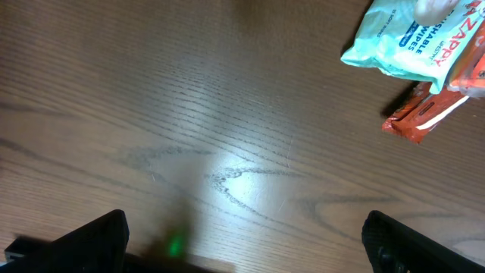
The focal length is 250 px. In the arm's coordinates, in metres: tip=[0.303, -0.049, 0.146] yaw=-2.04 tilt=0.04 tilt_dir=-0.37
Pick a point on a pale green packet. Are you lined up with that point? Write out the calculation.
Pale green packet: pixel (413, 50)
Spot straight below the gripper: (244, 105)
Offset right in the picture ≈ 0.127 m
Offset up in the picture ≈ 0.055 m
Picture right, in the arm's axes = (cos(yaw), sin(yaw)) = (cos(-2.04), sin(-2.04)) = (-0.452, -0.892)
Picture up, in the arm's axes = (-sin(yaw), cos(yaw)) = (0.892, -0.452)
Move = offset right × picture right + offset up × picture up = 0.127 × (-0.452, -0.892) + 0.055 × (0.892, -0.452) = (-0.008, -0.138) m
Target = tip + move = (0.303, -0.049) + (-0.008, -0.138) = (0.295, -0.187) m
Length of the move = √((-0.008)² + (-0.138)²) = 0.138 m
Lined up (within 0.02 m)? 0.138 ≥ 0.02, so no
